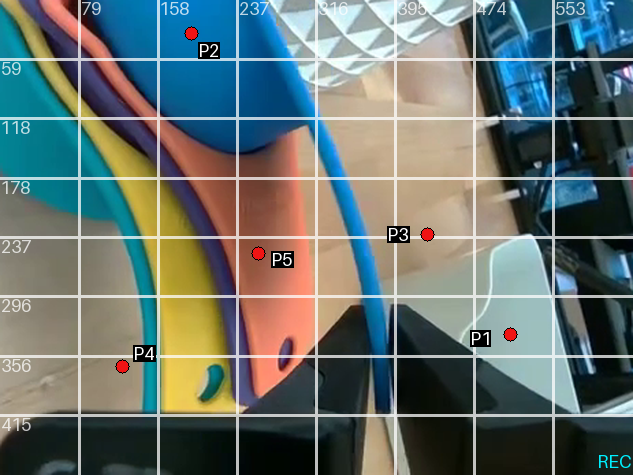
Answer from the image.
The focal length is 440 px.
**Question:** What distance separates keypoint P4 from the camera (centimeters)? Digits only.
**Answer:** 14.9

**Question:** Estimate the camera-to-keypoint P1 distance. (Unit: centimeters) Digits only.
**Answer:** 33.1

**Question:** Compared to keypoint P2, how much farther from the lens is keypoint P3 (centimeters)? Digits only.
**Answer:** 28.4

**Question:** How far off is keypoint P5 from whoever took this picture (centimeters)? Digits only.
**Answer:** 11.5

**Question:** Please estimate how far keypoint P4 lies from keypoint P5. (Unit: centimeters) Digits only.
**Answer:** 7.1

